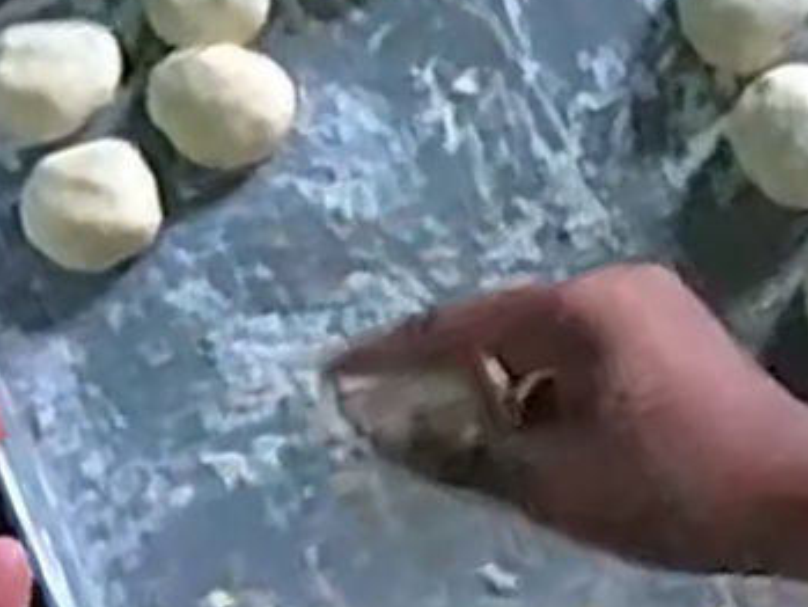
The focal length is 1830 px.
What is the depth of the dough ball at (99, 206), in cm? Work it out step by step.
Endpoints: (18, 208), (163, 208)
True span ~ 5.2 cm
Span in the image = 163 - 18 = 145 px
Distance from the camera = focal length * true span / span in the image = 1830 * 5.2 / 145 = 65.6 cm
